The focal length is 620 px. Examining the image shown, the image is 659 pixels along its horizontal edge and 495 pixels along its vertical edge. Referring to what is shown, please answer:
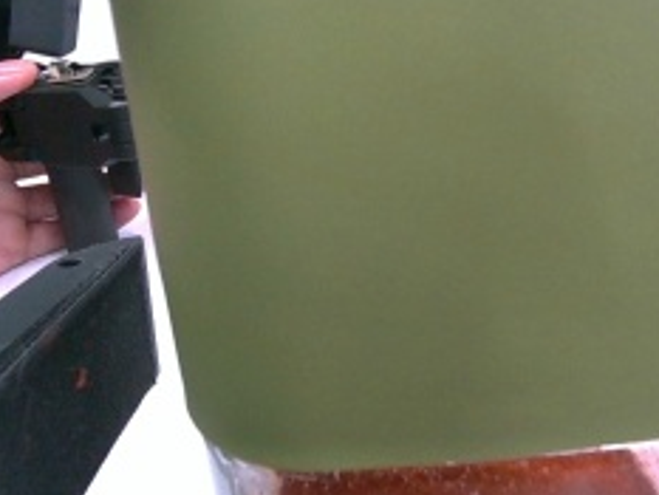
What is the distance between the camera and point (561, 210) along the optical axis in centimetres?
4.4

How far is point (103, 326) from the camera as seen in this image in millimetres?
81

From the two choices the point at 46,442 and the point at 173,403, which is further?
the point at 173,403

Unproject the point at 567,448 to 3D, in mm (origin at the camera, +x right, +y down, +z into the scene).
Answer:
(21, 17, 52)

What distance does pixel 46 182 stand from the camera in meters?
0.316

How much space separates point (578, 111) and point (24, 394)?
2.28 inches

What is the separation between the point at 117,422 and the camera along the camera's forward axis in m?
0.084

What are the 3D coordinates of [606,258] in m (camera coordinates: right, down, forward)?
(0.021, 0.001, 0.046)

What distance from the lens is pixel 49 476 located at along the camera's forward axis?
0.069 metres

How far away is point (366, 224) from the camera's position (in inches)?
1.80

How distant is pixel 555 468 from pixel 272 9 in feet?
0.144

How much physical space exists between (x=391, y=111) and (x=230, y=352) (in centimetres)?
2.4

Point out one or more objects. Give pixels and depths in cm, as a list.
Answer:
- jar (470,168): 4.4 cm

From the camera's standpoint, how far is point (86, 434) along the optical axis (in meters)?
0.077

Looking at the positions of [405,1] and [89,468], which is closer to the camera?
[405,1]

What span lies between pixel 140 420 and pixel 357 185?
0.528ft

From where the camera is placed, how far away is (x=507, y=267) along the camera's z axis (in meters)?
0.046

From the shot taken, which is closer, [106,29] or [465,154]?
[465,154]
